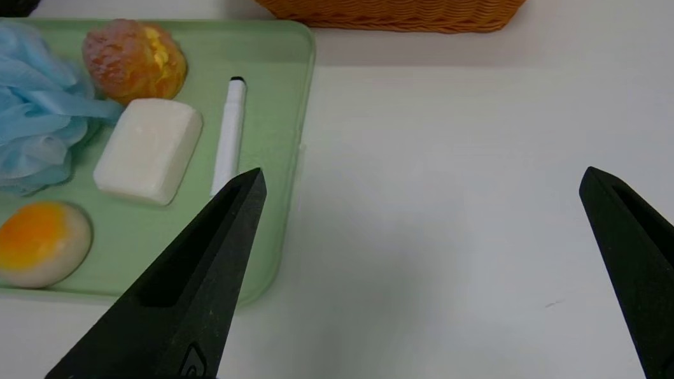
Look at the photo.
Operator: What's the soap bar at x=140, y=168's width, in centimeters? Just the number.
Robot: 6.4
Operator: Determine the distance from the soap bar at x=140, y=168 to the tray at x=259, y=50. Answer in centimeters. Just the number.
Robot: 15.4
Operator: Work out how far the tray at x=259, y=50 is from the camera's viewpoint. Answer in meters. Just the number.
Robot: 0.392
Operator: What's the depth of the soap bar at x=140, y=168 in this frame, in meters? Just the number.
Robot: 0.321
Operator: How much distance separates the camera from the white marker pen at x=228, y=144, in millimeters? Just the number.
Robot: 338
